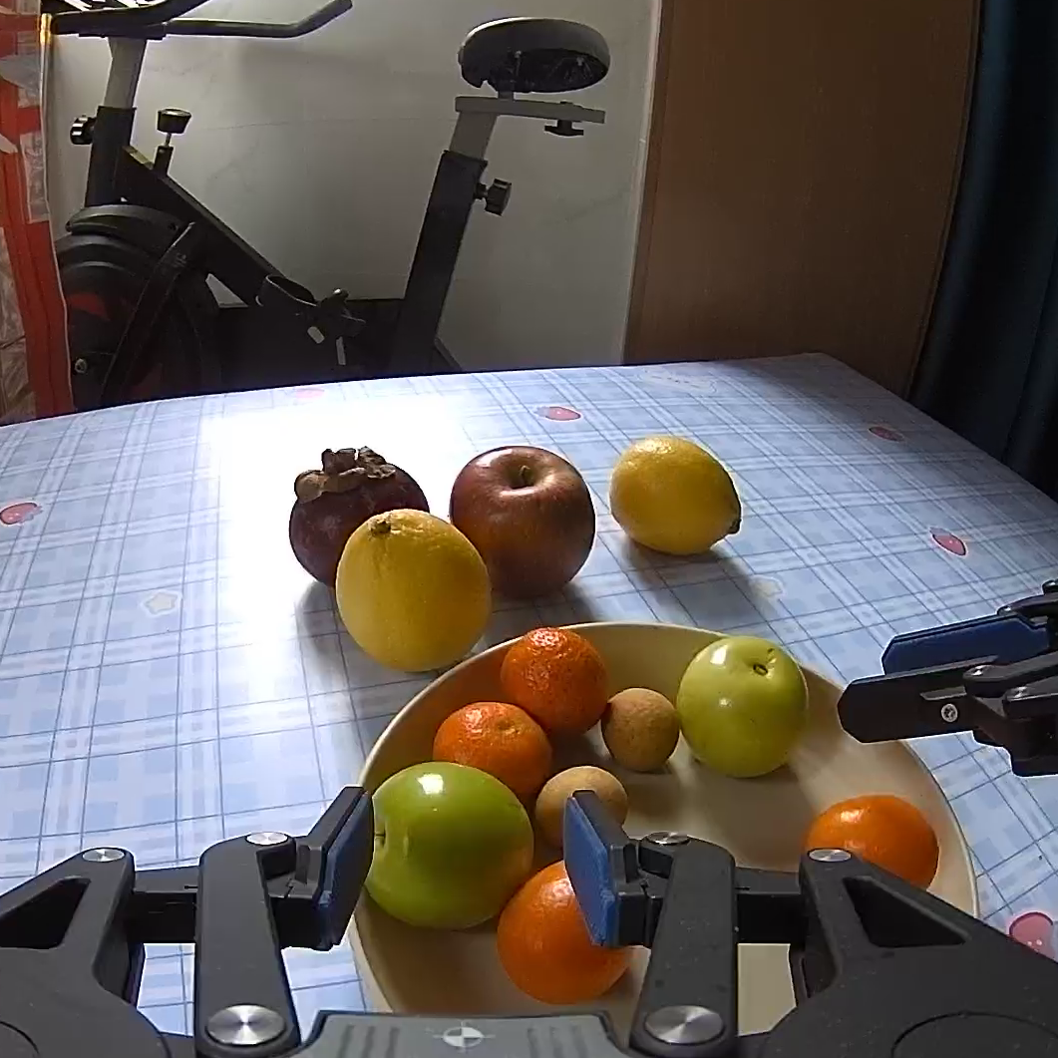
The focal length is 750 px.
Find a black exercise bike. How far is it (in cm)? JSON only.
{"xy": [217, 242], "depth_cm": 100.7}
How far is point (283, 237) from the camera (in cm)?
126.0
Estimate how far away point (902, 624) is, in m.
0.324
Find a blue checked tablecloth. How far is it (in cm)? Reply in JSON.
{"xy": [31, 651], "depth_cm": 29.0}
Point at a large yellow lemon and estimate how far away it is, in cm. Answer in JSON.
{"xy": [412, 591], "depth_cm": 25.4}
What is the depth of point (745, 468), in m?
0.441
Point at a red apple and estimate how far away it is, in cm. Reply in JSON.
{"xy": [523, 519], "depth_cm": 29.3}
